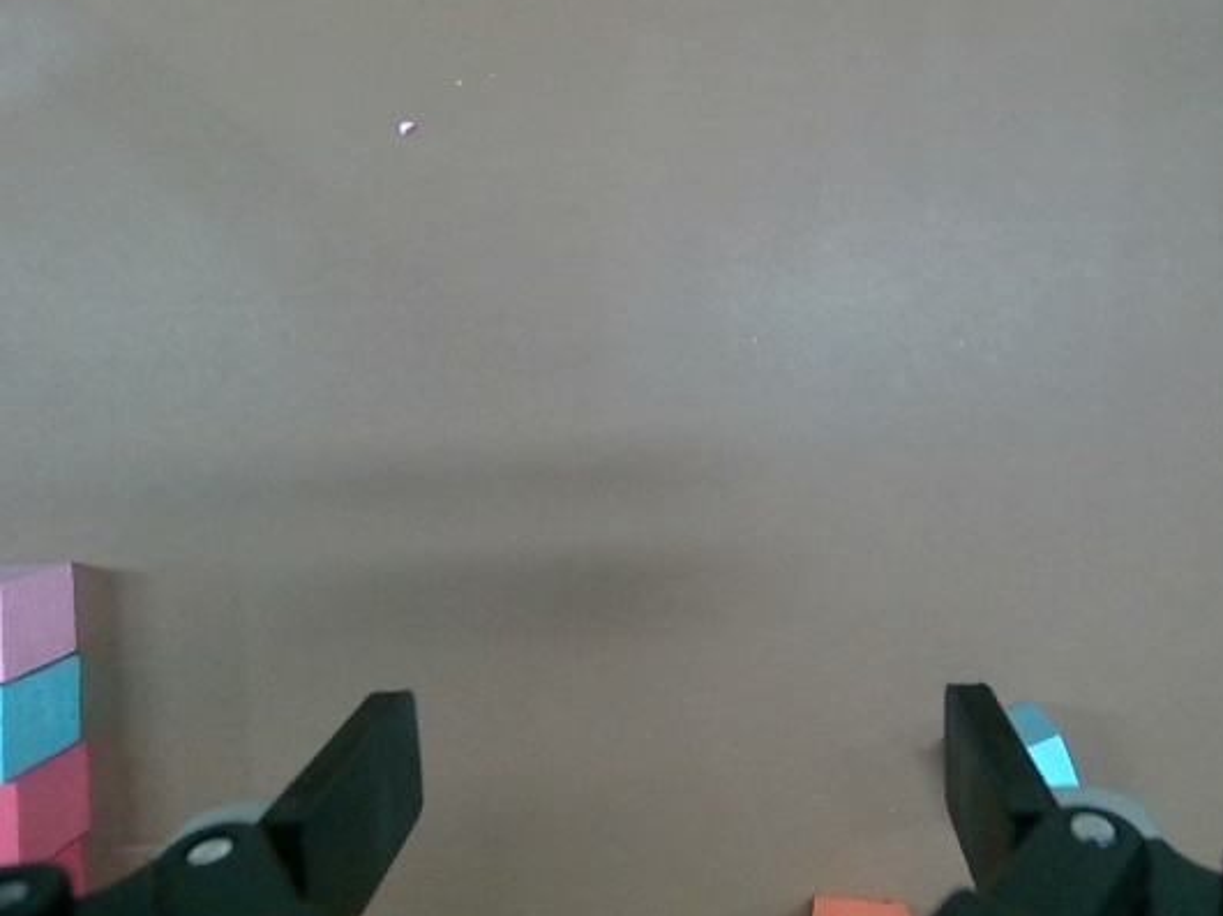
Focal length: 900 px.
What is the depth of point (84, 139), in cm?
59.2
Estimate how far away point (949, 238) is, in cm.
59.2
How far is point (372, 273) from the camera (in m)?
0.593
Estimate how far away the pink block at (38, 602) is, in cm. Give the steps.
Real size ≈ 6.4 cm
Edge pixels: (38, 566), (38, 667)
Size in pixels = 667 - 566 = 101 px
Distance = focal length × real size / size in pixels = 900 × 6.4 / 101 = 57.0 cm
